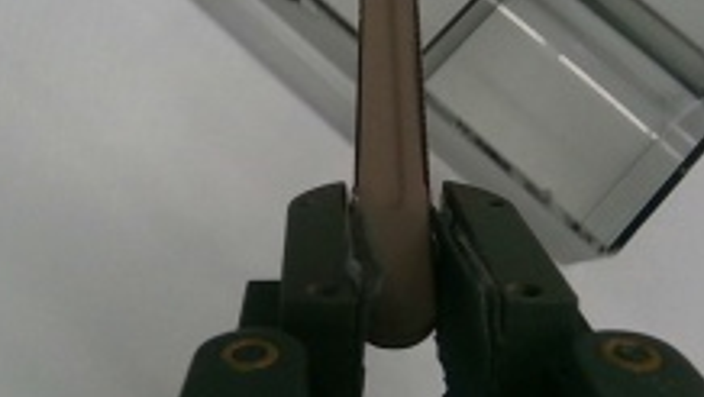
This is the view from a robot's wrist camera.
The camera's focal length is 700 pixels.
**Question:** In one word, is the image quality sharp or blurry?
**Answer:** Blurry

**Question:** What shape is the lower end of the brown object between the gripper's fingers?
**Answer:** The lower end is rounded.

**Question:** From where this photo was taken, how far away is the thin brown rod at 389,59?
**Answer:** 97 mm.

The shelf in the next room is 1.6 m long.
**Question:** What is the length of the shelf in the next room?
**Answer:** The shelf in the next room is 1.6 m long.

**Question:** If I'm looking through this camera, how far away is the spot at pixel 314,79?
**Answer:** 199 mm.

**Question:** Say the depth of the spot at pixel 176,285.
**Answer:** 189 mm.

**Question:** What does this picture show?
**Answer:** A dark two-fingered gripper holds a long brown strip above a pale surface, with a clear, angular container behind it.

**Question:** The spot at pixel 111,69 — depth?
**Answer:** 200 mm.

